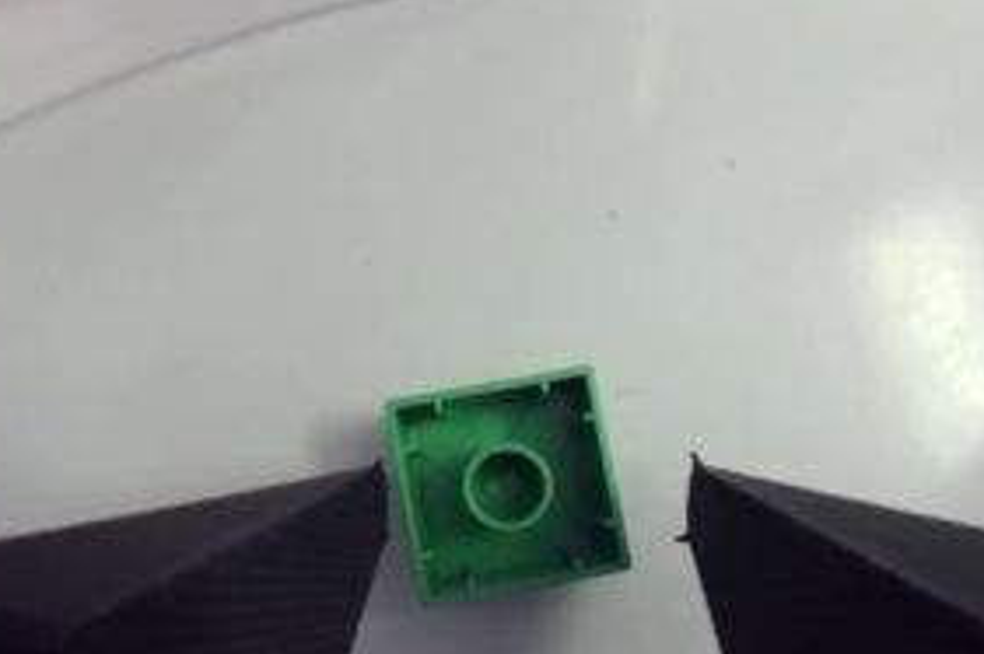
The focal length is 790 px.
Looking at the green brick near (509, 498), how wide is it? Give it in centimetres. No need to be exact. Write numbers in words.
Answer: Three centimetres
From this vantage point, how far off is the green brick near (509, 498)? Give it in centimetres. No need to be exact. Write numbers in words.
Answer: Eleven centimetres
